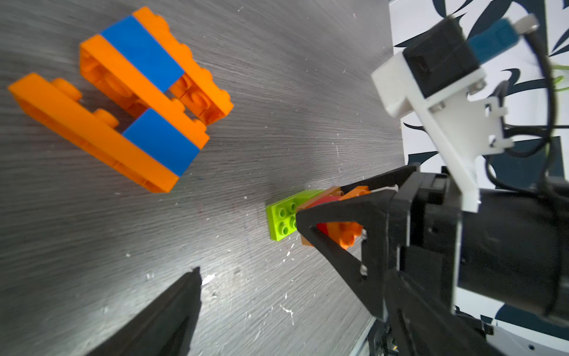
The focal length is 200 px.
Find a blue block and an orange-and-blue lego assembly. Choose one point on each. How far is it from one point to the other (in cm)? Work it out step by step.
Blue block: at (127, 35), depth ≈ 9.8 cm
Orange-and-blue lego assembly: at (135, 62), depth ≈ 9.9 cm
Offset in the image plane ≈ 1.2 cm
Depth offset = 9.9 - 9.8 = 0.1 cm
Total distance = √(offset in the image plane² + depth offset²) = √(1.2² + 0.1²) = 1.2 cm
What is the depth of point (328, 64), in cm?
30.1
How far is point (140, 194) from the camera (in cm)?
12.2
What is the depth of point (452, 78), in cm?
9.7
